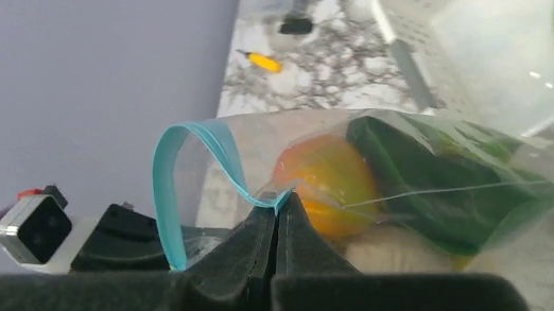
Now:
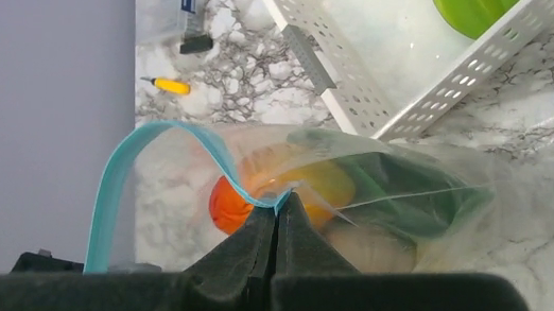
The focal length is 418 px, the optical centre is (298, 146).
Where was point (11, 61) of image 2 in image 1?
[126, 14]
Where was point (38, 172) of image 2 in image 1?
[130, 120]
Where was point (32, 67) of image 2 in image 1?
[143, 23]
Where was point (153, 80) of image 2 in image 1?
[247, 53]
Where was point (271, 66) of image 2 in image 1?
[367, 59]
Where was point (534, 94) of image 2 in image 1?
out of view
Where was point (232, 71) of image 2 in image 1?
[327, 58]
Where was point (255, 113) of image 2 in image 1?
[341, 102]
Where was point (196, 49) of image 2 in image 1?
[295, 31]
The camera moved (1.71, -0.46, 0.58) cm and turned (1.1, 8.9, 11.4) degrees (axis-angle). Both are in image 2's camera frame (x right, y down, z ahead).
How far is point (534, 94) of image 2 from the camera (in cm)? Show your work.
Same point in image 1: out of view, so can't triangulate
Estimated depth ≈ 31.8 cm
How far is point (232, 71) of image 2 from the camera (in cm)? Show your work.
Same point in image 1: (327, 58)
Lens distortion: small
With the camera's turn undone = (327, 58) rotated by (-1.1, -8.9, -11.4) degrees = (245, 68)
Shift in x = 245 - 232 = 13 px
Pixels from centre = 245 - 298 = -53 px
Depth = (focal length × move right - pixels from centre × move ahead) / shift = (418 × 1.71 - (-53) × 0.58) / 13 = (714.78 - (-30.74)) / 13 = 745.52 / 13 = 57.3 cm
